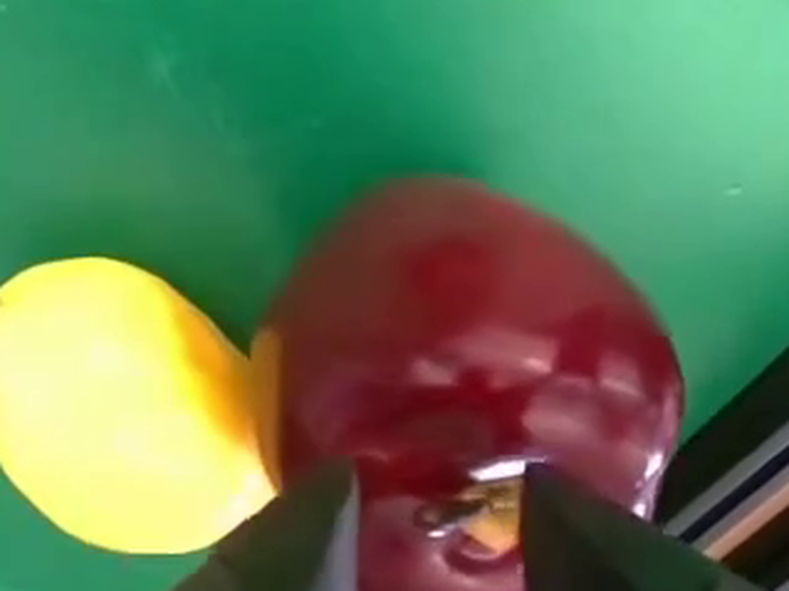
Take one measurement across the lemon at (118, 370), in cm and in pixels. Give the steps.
True size ≈ 5.8 cm
Opposite edges: (118, 260), (118, 552)
Size in pixels = 552 - 260 = 292 px
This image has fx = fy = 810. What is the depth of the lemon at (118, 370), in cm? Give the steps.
Depth = focal length * true size / size in pixels = 810 * 5.8 / 292 = 16.1 cm
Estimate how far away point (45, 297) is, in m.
0.147
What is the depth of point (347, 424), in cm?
11.6
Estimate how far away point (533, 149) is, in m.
0.169
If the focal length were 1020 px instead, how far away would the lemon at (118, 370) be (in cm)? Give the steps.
Depth = focal length * true size / size in pixels = 1020 * 5.8 / 292 = 20.3 cm
